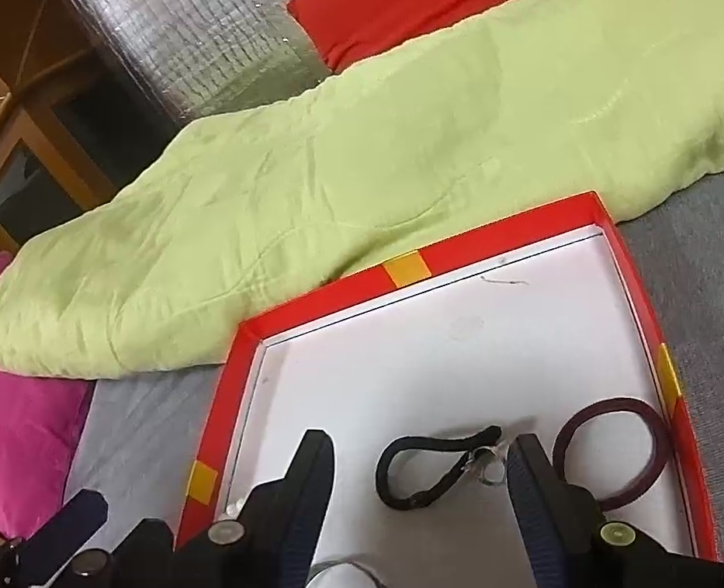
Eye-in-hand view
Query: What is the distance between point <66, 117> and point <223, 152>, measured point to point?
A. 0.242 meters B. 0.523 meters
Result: B
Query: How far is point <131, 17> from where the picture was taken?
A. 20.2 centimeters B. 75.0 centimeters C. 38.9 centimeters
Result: B
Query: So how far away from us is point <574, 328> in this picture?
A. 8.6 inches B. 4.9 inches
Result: A
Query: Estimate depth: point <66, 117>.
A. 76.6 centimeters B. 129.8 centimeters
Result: A
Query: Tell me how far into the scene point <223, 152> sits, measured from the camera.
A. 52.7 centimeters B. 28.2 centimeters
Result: A
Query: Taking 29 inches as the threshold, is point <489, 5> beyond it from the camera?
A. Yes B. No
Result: B
